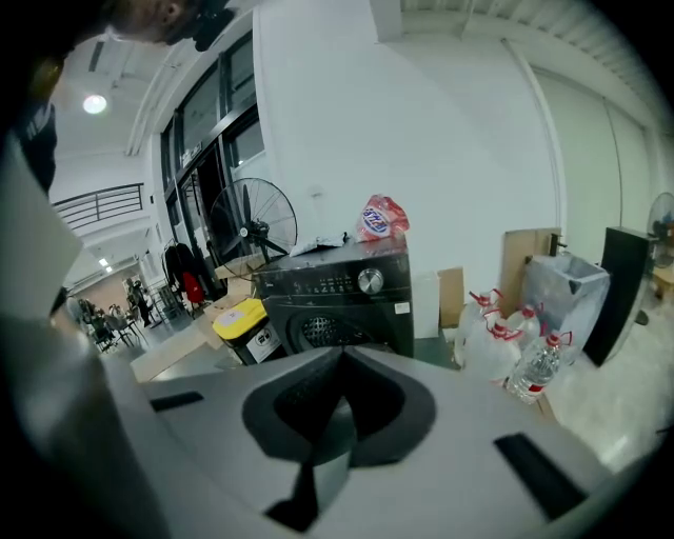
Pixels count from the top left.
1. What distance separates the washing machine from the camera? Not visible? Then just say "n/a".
Depth: 46.0 centimeters.
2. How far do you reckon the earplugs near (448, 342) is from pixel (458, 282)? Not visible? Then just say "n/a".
n/a
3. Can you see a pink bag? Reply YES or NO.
YES
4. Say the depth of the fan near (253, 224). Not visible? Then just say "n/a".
I'd say 108.8 centimeters.
